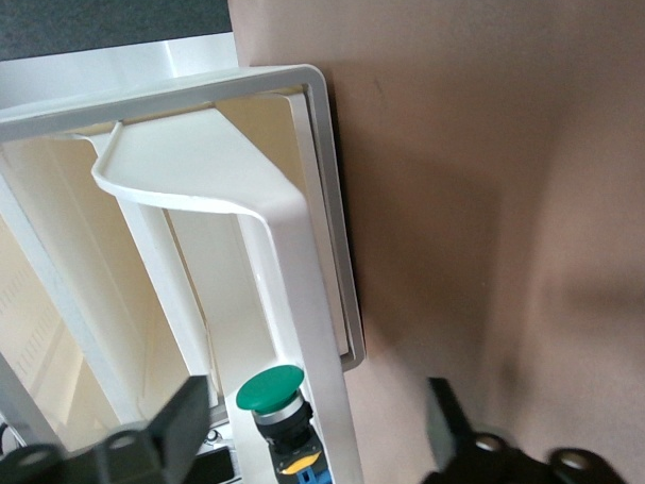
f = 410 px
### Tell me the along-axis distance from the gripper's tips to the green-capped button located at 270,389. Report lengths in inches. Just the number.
2.1

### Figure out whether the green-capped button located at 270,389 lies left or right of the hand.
left

